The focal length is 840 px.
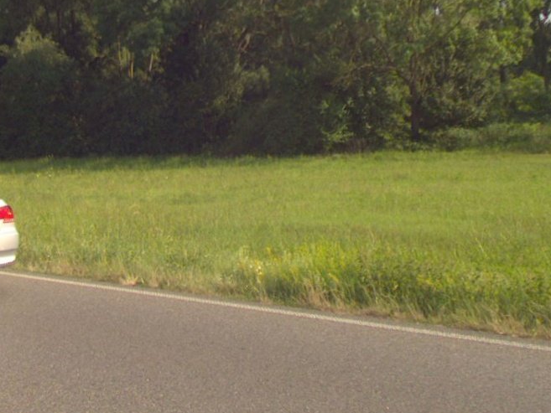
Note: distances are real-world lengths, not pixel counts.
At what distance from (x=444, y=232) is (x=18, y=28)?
169ft

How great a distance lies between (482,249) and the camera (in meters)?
12.5

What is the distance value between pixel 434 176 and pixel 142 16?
87.0ft

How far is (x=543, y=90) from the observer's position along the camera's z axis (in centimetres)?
4891

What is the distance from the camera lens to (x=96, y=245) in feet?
24.0

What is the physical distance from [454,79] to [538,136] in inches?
223

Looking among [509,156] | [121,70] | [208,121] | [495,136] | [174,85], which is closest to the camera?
[509,156]

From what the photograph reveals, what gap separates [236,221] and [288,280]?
8.19 meters

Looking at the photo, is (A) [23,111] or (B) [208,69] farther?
(A) [23,111]

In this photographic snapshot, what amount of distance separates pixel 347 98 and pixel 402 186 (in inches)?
706

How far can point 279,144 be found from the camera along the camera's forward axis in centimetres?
4588

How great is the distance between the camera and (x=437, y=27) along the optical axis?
4418 cm

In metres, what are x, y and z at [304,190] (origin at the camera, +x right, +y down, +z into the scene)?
(0.85, -0.51, 27.12)

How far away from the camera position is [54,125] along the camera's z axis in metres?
53.0

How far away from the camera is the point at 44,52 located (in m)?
54.6

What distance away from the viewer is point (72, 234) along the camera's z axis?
7536 mm

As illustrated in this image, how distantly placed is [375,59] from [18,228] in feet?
132

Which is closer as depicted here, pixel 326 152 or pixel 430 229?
pixel 430 229

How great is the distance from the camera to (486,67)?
48.5 m

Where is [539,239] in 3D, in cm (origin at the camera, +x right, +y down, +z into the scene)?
(383, 45, 1329)

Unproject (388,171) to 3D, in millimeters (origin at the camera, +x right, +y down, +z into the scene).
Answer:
(4172, -1333, 32984)

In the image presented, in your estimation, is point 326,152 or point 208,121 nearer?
point 326,152

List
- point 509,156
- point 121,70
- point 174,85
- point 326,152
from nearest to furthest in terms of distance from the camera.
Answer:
point 509,156, point 326,152, point 174,85, point 121,70
